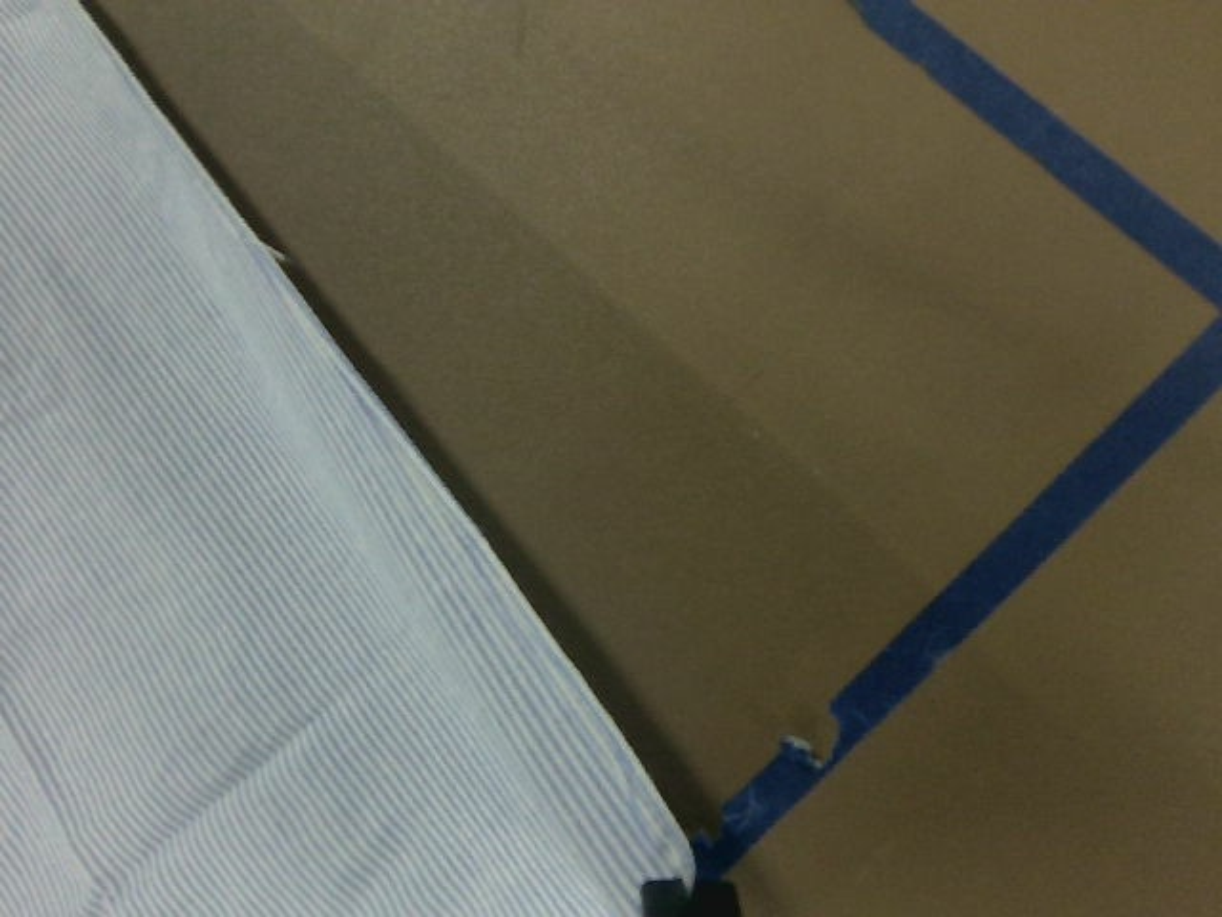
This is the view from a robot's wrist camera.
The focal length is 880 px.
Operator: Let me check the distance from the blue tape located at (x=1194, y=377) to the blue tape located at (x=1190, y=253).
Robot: About 2.6 centimeters, straight-line.
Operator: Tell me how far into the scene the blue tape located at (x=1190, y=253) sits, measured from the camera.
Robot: About 18.2 centimeters from the camera.
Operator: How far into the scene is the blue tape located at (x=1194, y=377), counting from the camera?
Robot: Approximately 18.1 centimeters.
